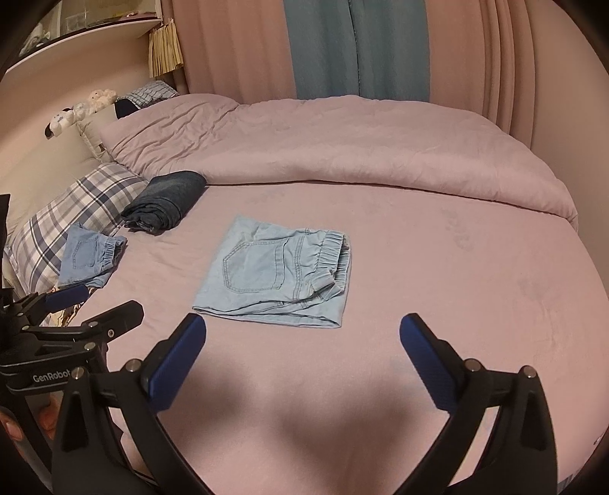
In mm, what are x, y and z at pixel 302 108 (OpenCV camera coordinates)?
(-17, -627, 928)

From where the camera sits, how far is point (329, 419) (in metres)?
0.217

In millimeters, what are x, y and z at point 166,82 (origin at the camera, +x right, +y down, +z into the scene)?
(-986, -1168, 1129)

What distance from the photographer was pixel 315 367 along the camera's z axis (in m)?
0.268

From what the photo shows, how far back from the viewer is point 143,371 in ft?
0.200

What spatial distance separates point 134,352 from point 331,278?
0.353 meters

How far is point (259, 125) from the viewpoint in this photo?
2.914 feet

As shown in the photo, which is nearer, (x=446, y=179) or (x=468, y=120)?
(x=446, y=179)

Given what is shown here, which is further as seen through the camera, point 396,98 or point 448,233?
point 396,98

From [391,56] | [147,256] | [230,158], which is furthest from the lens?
[391,56]

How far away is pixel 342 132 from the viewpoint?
659mm

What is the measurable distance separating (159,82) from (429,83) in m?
1.650

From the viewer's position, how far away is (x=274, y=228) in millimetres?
416

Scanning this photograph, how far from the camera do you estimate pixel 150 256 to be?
46.6 cm

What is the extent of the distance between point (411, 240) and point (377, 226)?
72mm

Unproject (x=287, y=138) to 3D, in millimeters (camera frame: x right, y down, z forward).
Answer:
(-58, -339, 675)

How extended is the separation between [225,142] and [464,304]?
84.7cm

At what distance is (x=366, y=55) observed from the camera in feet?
2.703

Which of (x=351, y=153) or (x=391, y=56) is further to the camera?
(x=391, y=56)

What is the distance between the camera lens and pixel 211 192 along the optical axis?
64.1cm

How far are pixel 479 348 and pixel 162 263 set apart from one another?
59.8 cm

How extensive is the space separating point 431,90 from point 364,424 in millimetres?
1344

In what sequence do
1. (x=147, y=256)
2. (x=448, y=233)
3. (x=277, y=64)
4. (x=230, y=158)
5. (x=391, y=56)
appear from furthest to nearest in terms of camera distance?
1. (x=277, y=64)
2. (x=391, y=56)
3. (x=230, y=158)
4. (x=147, y=256)
5. (x=448, y=233)
